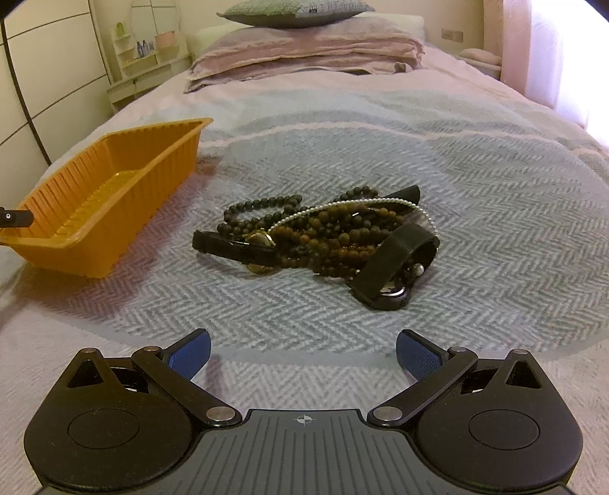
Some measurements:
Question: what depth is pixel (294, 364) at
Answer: I'd say 14.7 cm.

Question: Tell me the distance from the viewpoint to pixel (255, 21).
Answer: Estimated at 69.4 cm.

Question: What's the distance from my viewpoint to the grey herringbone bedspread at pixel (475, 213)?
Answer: It's roughly 23.0 cm from the lens.

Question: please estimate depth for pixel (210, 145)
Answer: Looks like 38.2 cm.

